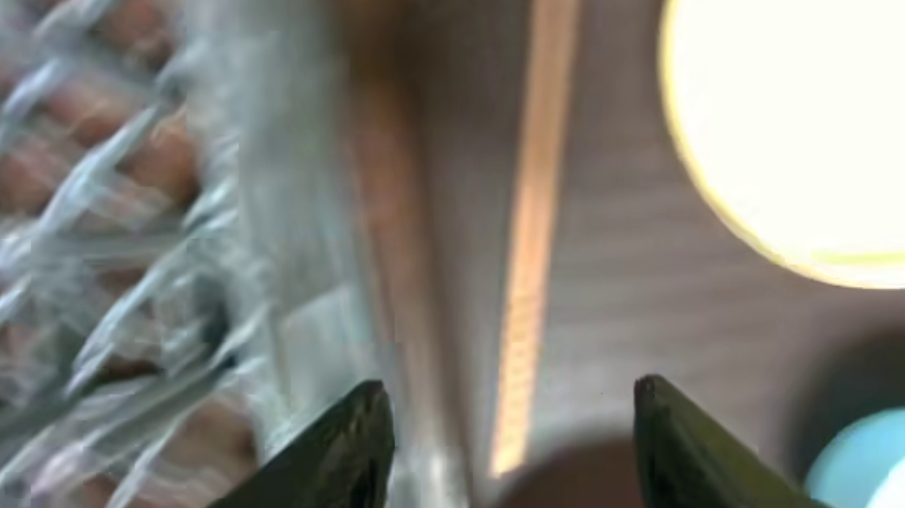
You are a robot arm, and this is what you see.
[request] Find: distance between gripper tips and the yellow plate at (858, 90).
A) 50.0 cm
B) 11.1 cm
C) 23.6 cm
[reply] C)
